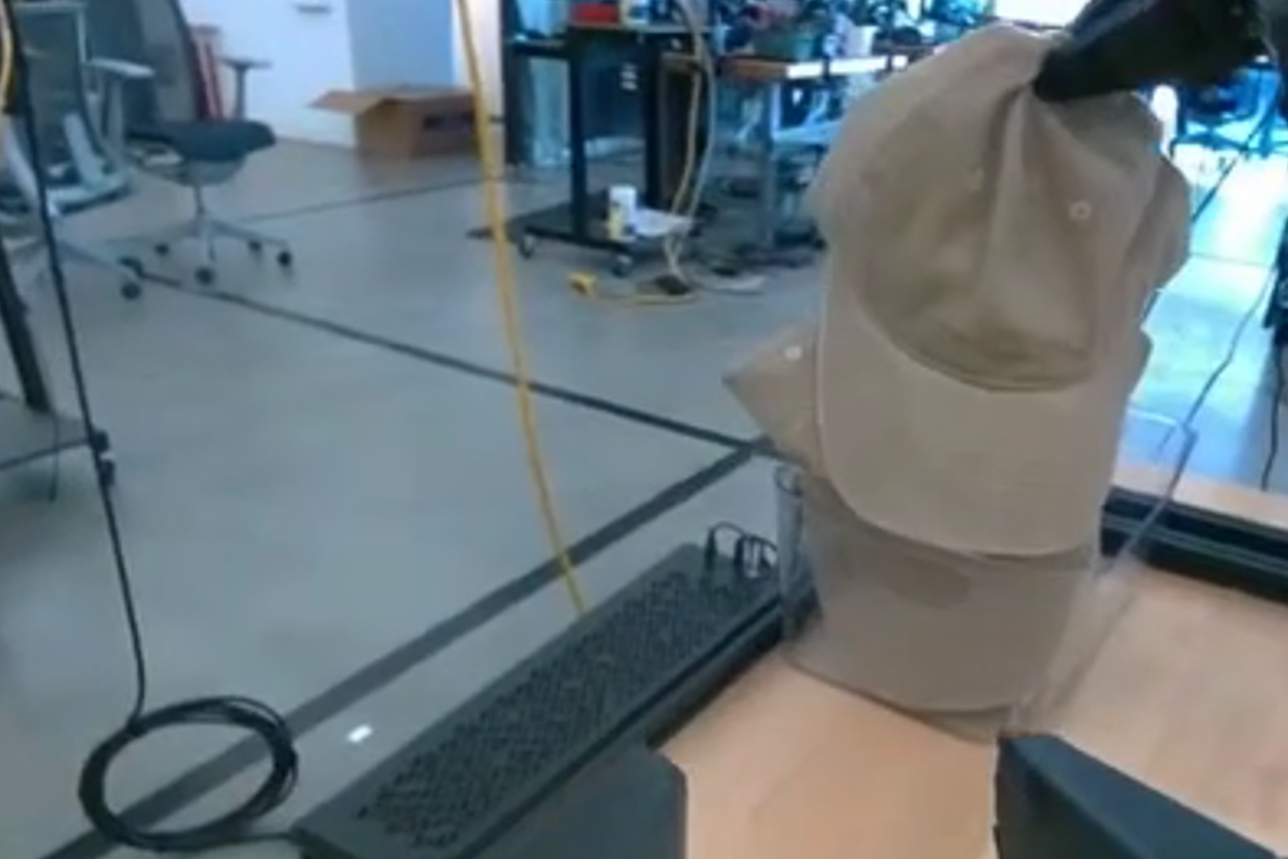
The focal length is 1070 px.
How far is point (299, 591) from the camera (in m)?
2.279
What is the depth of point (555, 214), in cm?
503.5
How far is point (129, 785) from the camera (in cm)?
167.2
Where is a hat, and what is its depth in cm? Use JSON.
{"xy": [997, 195], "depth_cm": 44.0}
